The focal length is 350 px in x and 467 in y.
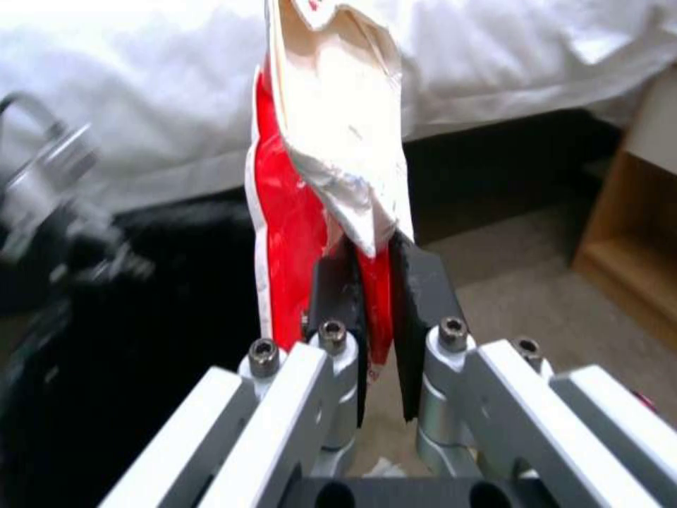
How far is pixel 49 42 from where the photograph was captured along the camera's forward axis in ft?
1.192

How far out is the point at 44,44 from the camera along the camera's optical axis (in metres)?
0.362

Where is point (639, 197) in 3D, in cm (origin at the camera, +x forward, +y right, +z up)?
(89.2, 78.4, 11.0)

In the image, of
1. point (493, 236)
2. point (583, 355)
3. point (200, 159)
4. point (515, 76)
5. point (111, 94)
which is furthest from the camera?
point (493, 236)

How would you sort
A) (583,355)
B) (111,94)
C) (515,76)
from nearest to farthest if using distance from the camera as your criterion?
(111,94) → (515,76) → (583,355)

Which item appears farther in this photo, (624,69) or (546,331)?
(546,331)

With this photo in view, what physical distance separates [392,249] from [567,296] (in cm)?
95.1

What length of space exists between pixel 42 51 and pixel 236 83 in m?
0.199

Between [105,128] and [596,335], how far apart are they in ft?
3.259

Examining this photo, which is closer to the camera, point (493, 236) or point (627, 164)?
point (627, 164)

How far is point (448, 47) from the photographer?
532mm

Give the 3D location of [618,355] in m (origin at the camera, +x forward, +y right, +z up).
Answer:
(0.760, 0.620, -0.169)

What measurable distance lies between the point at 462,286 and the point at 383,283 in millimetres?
833

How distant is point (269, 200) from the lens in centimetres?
15.1

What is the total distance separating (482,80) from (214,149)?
17.51 inches

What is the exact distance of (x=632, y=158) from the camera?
818 millimetres

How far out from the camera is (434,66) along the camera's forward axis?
534 millimetres

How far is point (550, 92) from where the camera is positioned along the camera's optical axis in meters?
0.645

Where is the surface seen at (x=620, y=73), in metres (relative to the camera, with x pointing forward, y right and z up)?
(0.654, 0.537, 0.259)

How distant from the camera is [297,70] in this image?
0.112 m

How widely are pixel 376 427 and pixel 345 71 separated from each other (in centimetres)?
58.9

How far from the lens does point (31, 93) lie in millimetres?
370

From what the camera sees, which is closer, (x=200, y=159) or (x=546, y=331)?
(x=200, y=159)
